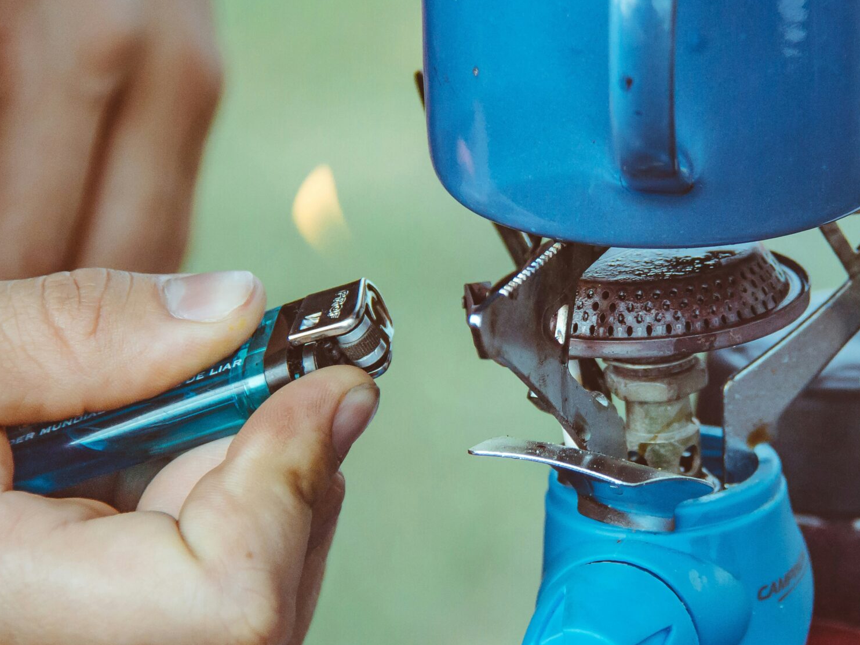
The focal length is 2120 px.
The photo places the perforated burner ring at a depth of 38.7 cm.
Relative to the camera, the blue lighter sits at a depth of 40.5 cm.
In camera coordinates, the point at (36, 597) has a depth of 38.1 cm.
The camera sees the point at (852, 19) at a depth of 36.1 cm.
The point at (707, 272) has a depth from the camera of 39.4 cm.
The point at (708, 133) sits 35.4 cm from the camera.
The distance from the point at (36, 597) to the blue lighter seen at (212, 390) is 5.1 cm.
